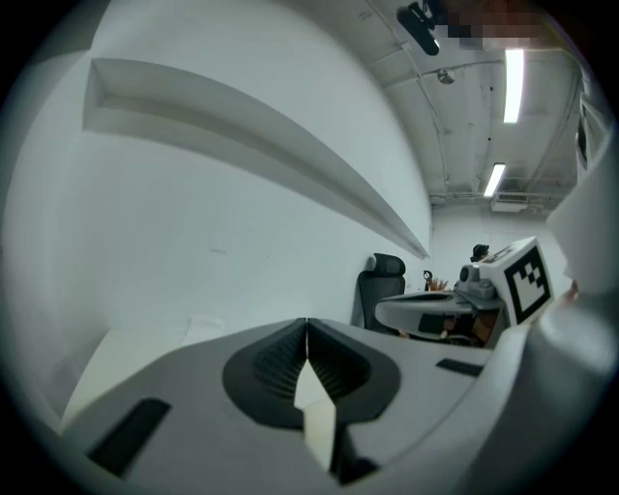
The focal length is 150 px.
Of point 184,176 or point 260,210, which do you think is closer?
point 184,176

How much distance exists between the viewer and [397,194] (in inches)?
41.44

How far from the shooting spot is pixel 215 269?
409 millimetres

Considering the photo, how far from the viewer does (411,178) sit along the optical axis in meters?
1.551

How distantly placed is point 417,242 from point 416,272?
999 millimetres

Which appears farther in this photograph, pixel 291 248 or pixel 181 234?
pixel 291 248

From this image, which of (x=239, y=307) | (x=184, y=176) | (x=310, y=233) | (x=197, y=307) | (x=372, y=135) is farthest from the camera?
(x=372, y=135)

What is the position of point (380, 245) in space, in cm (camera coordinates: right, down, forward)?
(61.6, -1.8, 119.3)

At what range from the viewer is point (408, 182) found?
1.402 m

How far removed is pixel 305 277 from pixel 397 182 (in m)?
1.135

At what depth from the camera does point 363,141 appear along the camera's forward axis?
0.666 m

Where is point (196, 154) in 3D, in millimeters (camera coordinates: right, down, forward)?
(-348, -287, 338)

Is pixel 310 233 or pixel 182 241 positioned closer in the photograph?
pixel 182 241

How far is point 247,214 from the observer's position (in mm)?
469

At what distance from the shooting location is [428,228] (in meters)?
3.079

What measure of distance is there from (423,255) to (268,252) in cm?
403.1

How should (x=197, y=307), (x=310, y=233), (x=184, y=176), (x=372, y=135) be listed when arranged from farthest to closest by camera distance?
(x=372, y=135), (x=310, y=233), (x=197, y=307), (x=184, y=176)

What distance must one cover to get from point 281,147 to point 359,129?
0.467 meters

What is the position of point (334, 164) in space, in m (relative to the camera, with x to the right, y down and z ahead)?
(0.109, -0.366, 0.592)

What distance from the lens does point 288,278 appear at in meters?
0.592

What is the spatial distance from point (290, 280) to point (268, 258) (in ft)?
0.462

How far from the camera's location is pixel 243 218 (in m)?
0.461

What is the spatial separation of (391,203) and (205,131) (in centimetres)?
110.4
